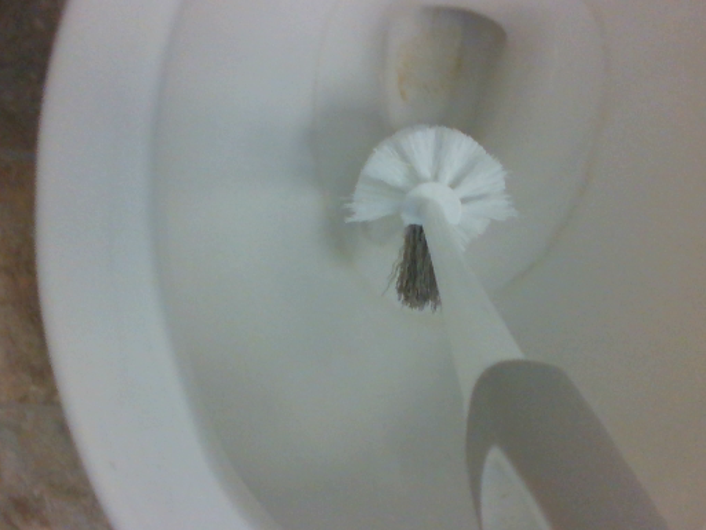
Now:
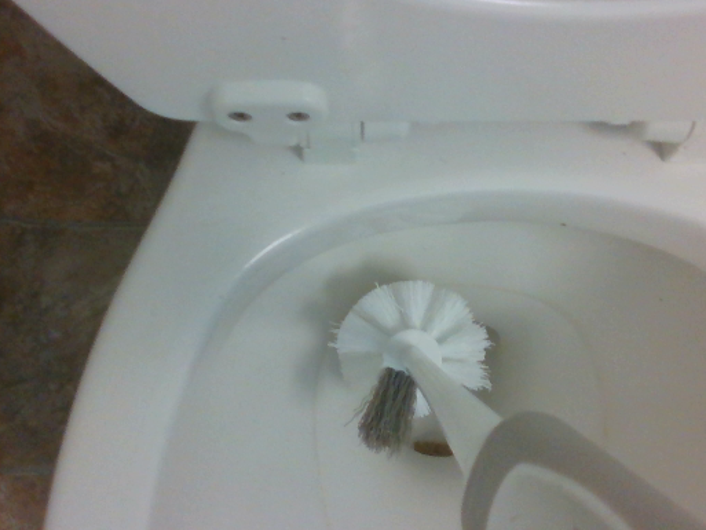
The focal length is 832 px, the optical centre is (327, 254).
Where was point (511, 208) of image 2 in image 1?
out of view
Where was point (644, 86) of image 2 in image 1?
out of view
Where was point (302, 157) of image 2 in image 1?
out of view
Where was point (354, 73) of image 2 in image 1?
out of view
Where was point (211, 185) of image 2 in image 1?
out of view
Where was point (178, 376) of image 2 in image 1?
out of view
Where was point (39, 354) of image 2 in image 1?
[22, 40]
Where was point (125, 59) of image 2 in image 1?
out of view
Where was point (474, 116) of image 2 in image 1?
out of view
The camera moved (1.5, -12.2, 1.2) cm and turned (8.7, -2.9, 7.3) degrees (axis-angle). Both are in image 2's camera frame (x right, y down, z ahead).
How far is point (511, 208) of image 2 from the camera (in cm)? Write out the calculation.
In image 1: out of view, so can't triangulate
Depth ~ 34.8 cm
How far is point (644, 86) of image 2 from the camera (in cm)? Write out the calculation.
In image 1: out of view, so can't triangulate
Depth ~ 27.1 cm
